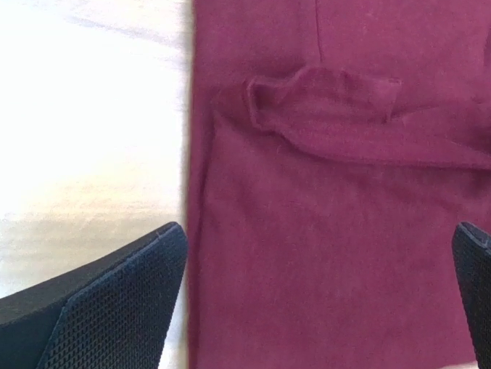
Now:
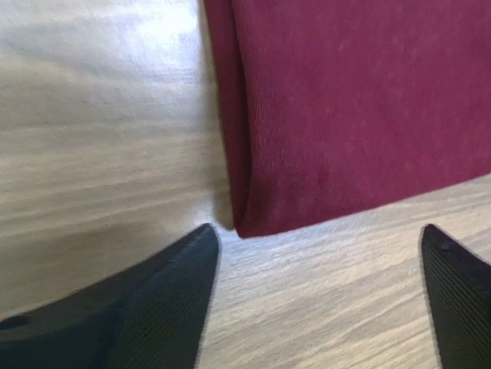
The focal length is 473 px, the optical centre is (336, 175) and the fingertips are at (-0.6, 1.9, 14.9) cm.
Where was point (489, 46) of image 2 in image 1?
[407, 287]
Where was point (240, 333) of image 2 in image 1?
out of view
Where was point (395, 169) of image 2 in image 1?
out of view
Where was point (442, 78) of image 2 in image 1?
[359, 314]
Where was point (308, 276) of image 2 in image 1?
out of view
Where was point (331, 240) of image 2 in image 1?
out of view
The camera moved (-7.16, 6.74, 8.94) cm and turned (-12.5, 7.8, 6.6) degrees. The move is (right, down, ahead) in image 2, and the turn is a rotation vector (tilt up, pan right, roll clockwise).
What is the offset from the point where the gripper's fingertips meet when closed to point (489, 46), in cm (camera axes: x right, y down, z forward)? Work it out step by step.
In image 1: (407, 287)
Lens distortion: small
Corrected for the turn = (407, 287) rotated by (12.5, -7.8, -6.6) degrees = (347, 176)
Disparity in x = 347 - 489 = -142 px
Pixels from centre = 347 - 336 = 11 px
Depth = (focal length × move right - pixels from centre × move ahead) / disparity = (473 × (-7.16) - 11 × 8.94) / (-142) = (-3386.68 - 98.34) / (-142) = -3485.02 / (-142) = 24.5 cm
Right of the camera = (x - centre x) × depth / focal length = (489 - 336) × 24.5 / 473 = 7.9 cm
Down from the camera = (y - centre y) × depth / focal length = (46 - 175) × 24.5 / 473 = -6.7 cm
Offset = (right, down, depth) - fingertips = (7.9, -6.7, 24.5) - (-0.6, 1.9, 14.9) = (8.5, -8.6, 9.6) cm
Would the fingertips close on that exact spot? no
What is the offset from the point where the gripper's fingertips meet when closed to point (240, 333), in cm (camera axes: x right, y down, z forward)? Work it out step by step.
In image 1: out of view, so can't triangulate
Estimated depth ≈ 19.5 cm
Right of the camera = (x - centre x) × depth / focal length = (240 - 336) × 19.5 / 473 = -4.0 cm
Down from the camera = (y - centre y) × depth / focal length = (333 - 175) × 19.5 / 473 = 6.5 cm
Offset = (right, down, depth) - fingertips = (-4.0, 6.5, 19.5) - (-0.6, 1.9, 14.9) = (-3.4, 4.6, 4.6) cm
Would the fingertips close on that exact spot? no
